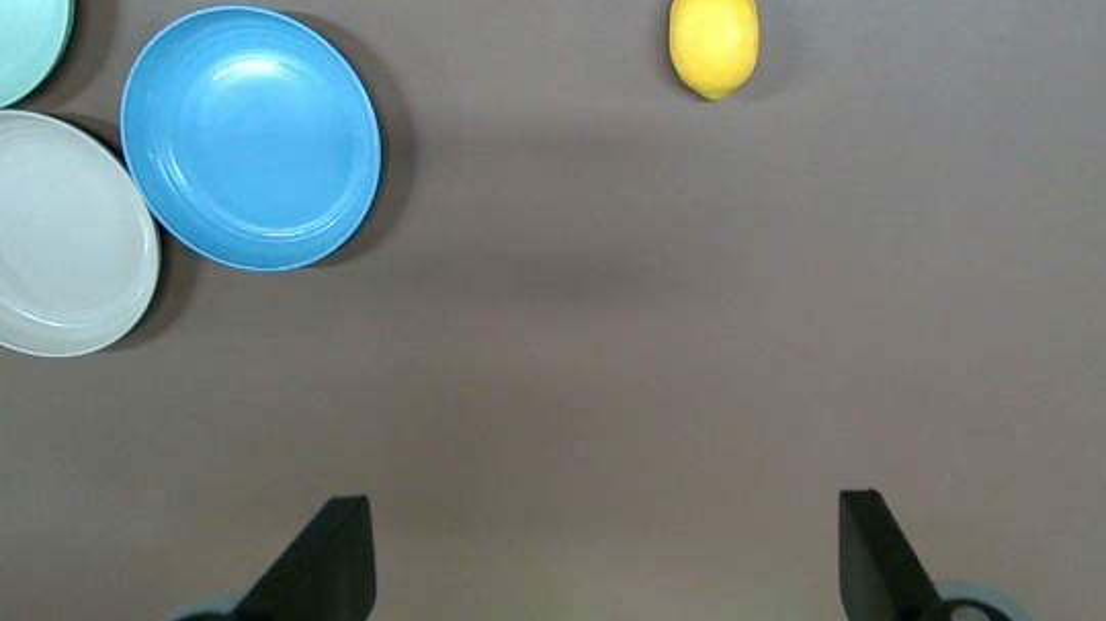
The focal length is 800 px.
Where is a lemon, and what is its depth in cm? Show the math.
Pixel: (711, 15)
Edge pixels: (670, 28), (756, 28)
Size in the image = 756 - 670 = 86 px
True size ≈ 5.6 cm
Distance = focal length × true size / size in the image = 800 × 5.6 / 86 = 52.1 cm
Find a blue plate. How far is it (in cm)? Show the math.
Pixel: (252, 144)
Edge pixels: (250, 7), (250, 269)
Size in the image = 269 - 7 = 262 px
True size ≈ 19.7 cm
Distance = focal length × true size / size in the image = 800 × 19.7 / 262 = 60.2 cm
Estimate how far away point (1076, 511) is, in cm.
63.8
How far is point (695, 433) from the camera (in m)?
0.644
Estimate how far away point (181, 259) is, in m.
0.637
